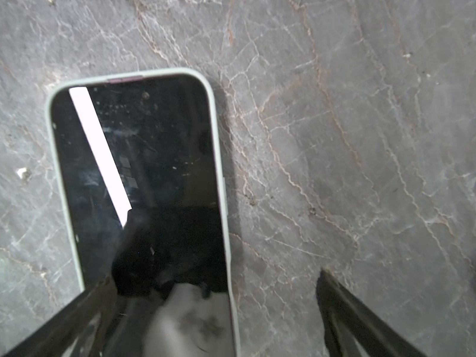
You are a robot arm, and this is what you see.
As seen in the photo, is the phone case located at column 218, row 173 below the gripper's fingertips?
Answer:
no
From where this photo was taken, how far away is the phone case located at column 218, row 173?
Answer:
9.7 centimetres
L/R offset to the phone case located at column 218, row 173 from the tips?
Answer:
right: 0.3 centimetres
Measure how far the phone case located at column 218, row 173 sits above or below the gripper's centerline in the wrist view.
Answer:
up: 4.3 centimetres
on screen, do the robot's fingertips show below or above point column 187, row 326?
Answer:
above
